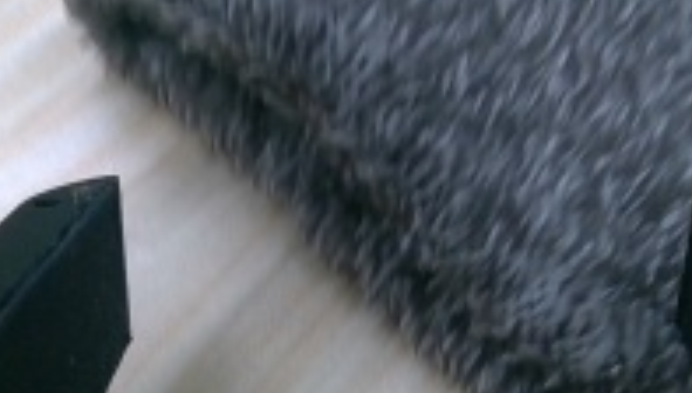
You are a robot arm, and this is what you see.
The depth of the spot at pixel x=402, y=282 is 5 inches.
The depth of the spot at pixel x=163, y=363 is 5 inches.
The depth of the spot at pixel x=275, y=278 is 5 inches.
The depth of the spot at pixel x=296, y=222 is 5 inches.
The depth of the spot at pixel x=289, y=335 is 5 inches.
